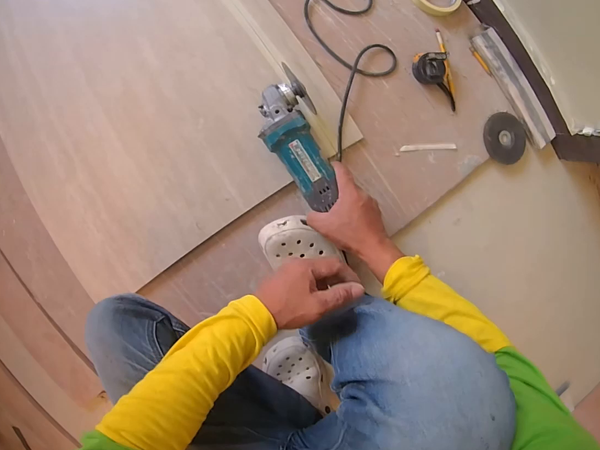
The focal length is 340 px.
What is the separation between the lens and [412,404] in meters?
0.178

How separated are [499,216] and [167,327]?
0.630m

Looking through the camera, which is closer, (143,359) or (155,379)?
(155,379)

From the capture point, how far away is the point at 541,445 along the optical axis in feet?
0.493

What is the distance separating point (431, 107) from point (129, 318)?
1.910 ft

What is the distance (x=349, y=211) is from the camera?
47.0 centimetres

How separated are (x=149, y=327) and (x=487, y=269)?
0.638 metres

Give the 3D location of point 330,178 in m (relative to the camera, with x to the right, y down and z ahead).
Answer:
(0.043, -0.068, 0.490)

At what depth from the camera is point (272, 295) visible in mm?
363

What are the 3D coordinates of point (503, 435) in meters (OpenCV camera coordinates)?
(0.128, 0.129, 0.154)

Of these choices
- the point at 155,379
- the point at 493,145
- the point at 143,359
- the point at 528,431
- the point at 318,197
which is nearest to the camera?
the point at 528,431

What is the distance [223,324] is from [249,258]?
0.253m

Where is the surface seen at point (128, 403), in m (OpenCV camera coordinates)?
(-0.181, 0.179, 0.283)

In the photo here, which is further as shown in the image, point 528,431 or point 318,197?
point 318,197

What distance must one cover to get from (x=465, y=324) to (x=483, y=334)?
2.4 centimetres

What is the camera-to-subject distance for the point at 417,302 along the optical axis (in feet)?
1.283

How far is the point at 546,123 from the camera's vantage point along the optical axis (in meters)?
0.528

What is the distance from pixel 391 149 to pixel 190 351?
0.446 m

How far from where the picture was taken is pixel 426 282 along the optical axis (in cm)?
40.5

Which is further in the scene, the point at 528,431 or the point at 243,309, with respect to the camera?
the point at 243,309

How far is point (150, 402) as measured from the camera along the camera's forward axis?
28.7cm

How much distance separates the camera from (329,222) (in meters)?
0.483

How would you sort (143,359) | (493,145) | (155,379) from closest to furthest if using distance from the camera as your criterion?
(155,379) < (143,359) < (493,145)
